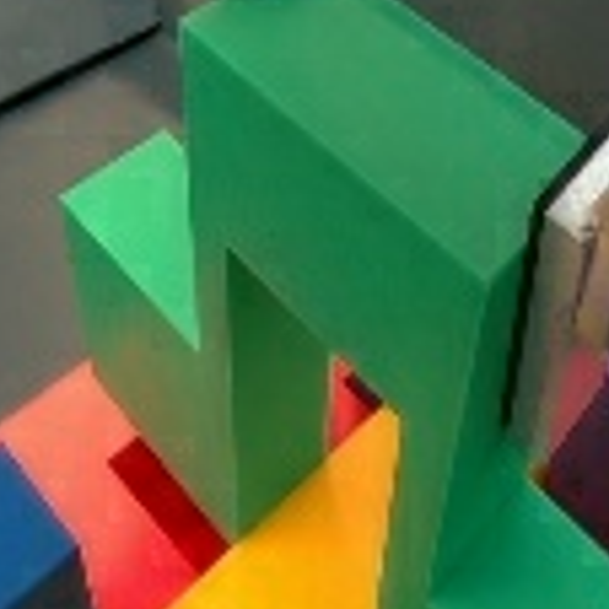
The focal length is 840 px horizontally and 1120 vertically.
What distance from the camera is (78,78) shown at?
1.619 ft

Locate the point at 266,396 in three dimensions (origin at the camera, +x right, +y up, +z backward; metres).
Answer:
(-0.008, -0.014, -0.172)

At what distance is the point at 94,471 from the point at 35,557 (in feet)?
0.286

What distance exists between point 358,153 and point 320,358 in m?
0.070

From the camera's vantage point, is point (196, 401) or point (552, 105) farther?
point (552, 105)

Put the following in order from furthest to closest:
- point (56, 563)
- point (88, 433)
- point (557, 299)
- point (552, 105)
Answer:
1. point (552, 105)
2. point (88, 433)
3. point (56, 563)
4. point (557, 299)

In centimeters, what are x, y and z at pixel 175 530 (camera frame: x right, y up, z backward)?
(-4.3, -5.7, -27.9)

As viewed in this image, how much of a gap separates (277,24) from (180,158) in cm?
7.2

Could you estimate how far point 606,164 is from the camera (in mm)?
104

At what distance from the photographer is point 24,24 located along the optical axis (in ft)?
1.577

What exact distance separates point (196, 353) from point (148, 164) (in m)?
0.046

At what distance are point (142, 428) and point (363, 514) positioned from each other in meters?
0.056

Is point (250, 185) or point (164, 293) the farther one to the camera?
point (164, 293)

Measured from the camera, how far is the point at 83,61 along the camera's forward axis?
49.4 cm

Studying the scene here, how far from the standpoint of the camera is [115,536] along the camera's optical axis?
0.231m

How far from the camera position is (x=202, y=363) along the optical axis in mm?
167

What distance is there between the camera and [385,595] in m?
0.147

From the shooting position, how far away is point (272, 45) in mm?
129

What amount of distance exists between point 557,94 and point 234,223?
0.240m

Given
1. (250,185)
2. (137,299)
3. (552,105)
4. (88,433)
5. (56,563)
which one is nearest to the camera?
(250,185)

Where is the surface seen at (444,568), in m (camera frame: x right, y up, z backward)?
(0.023, -0.033, -0.136)

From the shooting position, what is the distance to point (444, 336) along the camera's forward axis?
11.0cm

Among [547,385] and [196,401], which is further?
[196,401]
